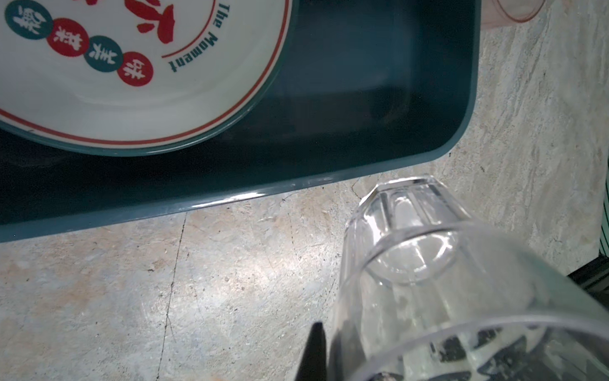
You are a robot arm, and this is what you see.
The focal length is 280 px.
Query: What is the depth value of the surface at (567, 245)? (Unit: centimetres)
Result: 43
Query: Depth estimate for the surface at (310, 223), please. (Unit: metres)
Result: 0.27
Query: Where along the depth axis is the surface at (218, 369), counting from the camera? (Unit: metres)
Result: 0.26
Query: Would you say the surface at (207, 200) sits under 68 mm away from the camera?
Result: No.
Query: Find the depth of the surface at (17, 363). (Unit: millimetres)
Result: 215
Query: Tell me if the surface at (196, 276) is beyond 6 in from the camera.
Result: Yes.
